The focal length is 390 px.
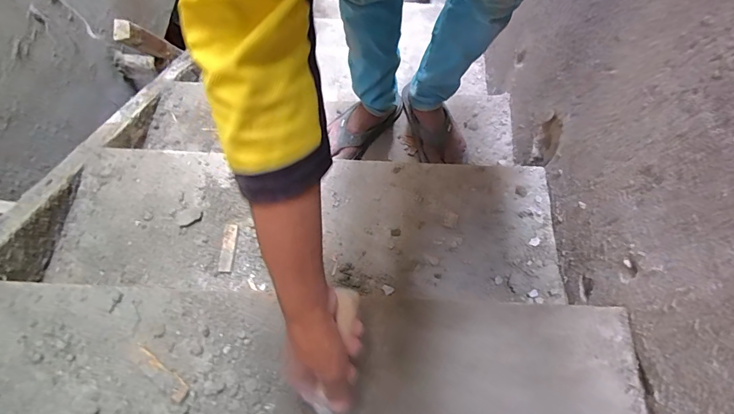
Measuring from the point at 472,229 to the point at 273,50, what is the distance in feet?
1.715

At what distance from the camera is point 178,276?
0.657 metres

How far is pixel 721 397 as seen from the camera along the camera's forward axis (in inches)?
14.00

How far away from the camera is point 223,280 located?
0.656 m

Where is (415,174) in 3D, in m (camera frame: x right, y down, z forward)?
(0.094, -0.063, 0.742)

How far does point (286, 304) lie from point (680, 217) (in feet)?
1.367

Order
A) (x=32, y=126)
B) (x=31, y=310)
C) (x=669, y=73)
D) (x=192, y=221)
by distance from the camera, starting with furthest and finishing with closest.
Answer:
(x=32, y=126) > (x=192, y=221) > (x=31, y=310) > (x=669, y=73)

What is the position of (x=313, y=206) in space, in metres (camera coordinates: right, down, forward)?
(-0.045, 0.000, 0.324)

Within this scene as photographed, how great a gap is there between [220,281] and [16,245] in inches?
11.81

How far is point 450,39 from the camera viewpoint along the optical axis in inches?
27.09

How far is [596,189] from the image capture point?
0.565m

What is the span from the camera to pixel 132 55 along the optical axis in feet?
3.395

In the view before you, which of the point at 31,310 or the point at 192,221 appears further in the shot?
the point at 192,221

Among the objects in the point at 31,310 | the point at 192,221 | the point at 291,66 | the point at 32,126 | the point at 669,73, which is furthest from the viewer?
the point at 32,126

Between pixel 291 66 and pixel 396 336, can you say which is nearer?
pixel 291 66

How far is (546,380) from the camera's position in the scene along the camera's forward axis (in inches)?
18.20

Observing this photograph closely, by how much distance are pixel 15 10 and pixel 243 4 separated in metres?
0.827

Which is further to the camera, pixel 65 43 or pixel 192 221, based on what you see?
pixel 65 43

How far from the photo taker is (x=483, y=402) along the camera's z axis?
0.455 meters

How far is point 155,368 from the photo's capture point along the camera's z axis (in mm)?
457

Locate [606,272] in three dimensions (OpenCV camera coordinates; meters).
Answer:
(0.329, 0.090, 0.530)

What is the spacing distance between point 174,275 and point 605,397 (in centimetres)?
64.8

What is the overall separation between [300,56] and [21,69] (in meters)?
0.818
